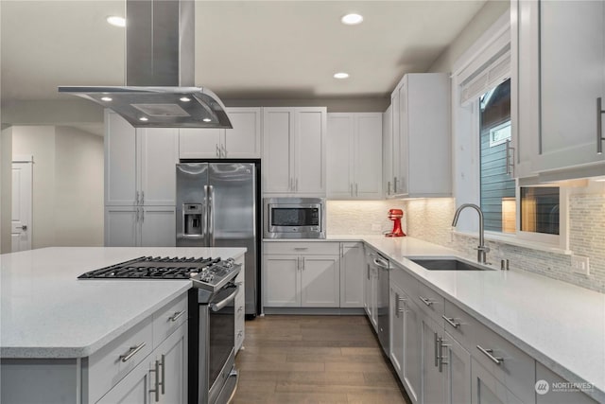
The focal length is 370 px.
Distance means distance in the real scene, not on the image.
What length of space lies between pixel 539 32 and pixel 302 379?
2535 mm

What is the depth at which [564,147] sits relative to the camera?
3.99ft

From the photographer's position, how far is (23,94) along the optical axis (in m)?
4.64

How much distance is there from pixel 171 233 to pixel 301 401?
2659 millimetres

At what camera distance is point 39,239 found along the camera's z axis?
6.25m

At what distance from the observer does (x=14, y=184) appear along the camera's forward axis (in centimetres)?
614

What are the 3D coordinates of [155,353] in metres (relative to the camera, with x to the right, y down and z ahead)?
(-0.58, 0.60, 1.46)

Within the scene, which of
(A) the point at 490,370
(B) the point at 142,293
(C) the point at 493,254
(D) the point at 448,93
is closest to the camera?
(A) the point at 490,370

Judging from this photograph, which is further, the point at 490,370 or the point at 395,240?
the point at 395,240

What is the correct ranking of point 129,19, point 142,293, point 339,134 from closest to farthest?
point 142,293
point 129,19
point 339,134

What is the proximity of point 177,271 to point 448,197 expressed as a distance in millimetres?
2325

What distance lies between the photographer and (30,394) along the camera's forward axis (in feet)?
3.35

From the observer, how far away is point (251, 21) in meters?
2.86

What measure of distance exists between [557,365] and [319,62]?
3.34 meters

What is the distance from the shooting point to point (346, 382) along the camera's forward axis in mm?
2695

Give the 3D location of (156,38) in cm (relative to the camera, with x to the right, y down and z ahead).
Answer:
(-82, -92, 209)

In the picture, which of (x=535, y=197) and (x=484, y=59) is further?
(x=484, y=59)

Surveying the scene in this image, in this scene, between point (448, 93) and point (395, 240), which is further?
point (395, 240)

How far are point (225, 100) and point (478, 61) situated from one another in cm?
317

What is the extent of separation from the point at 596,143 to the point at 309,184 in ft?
11.4

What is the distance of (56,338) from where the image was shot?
1035 millimetres

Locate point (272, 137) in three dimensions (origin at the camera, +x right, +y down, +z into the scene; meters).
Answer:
(-0.36, -0.78, 4.46)

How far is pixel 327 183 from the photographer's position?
15.5ft
